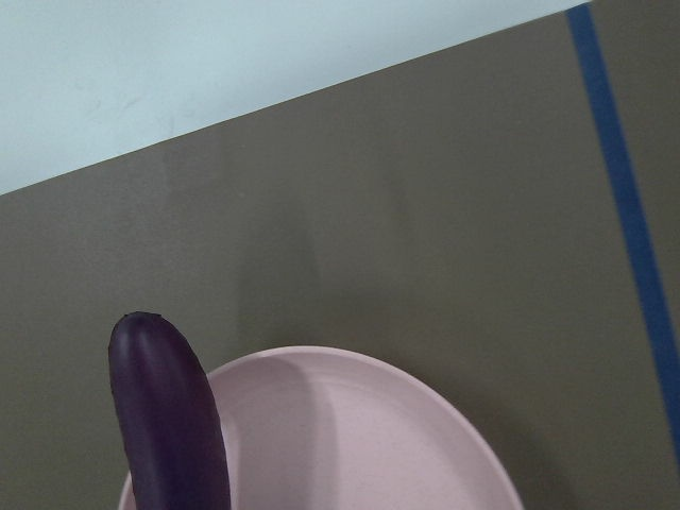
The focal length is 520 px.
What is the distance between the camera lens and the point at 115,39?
0.331 metres

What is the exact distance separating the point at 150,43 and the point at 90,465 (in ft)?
0.829

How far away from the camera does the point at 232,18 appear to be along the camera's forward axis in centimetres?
30.5

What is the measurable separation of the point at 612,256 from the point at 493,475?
105 millimetres

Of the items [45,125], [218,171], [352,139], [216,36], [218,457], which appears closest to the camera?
[218,457]

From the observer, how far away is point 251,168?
28.0 cm

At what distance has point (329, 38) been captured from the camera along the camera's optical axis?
0.919 ft

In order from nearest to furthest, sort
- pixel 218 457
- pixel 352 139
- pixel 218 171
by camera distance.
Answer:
pixel 218 457 < pixel 352 139 < pixel 218 171

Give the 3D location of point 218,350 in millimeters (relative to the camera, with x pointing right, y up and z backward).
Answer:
(-90, -51, -278)

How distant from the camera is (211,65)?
0.303m

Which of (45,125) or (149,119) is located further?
(45,125)

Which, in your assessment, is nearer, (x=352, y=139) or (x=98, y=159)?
(x=352, y=139)

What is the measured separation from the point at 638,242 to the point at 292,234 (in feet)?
0.535

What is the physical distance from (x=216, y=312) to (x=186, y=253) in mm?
38

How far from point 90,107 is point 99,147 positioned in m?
0.030

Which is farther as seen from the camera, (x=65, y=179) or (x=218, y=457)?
(x=65, y=179)

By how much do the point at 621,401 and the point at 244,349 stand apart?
18.3 centimetres

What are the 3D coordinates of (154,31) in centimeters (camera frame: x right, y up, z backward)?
(-14.5, 14.0, -32.3)

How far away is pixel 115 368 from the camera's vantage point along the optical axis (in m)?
0.202

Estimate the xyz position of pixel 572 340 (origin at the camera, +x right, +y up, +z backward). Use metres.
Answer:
(0.081, -0.037, -0.227)

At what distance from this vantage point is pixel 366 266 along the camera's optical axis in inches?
10.11

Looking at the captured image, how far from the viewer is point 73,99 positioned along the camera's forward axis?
1.090 feet

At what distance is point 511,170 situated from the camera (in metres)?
0.240
